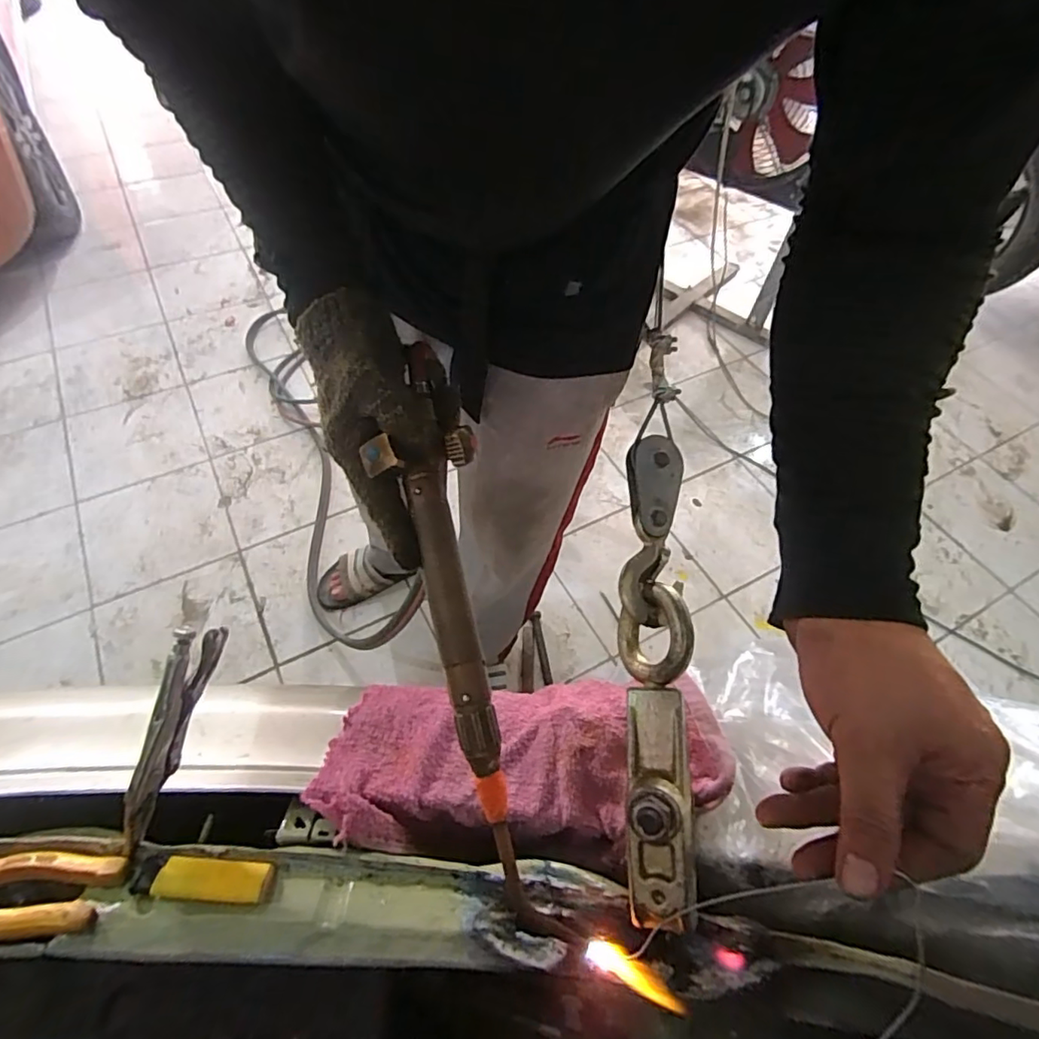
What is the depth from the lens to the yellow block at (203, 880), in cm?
35.7
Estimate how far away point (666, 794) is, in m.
0.331
